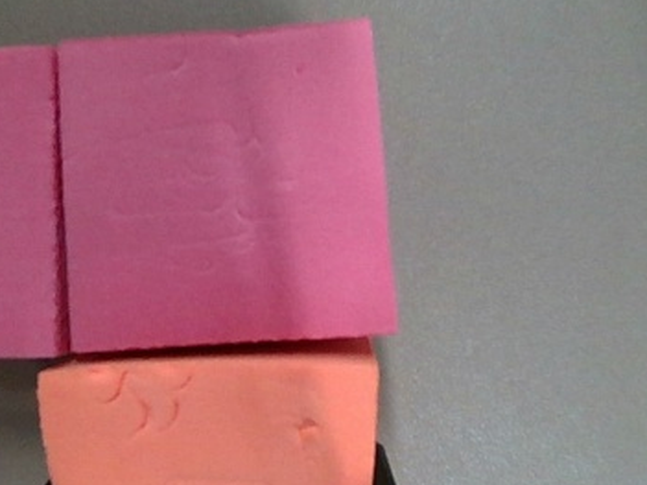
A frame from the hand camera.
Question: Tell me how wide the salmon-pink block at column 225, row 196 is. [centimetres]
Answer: 5.9 centimeters.

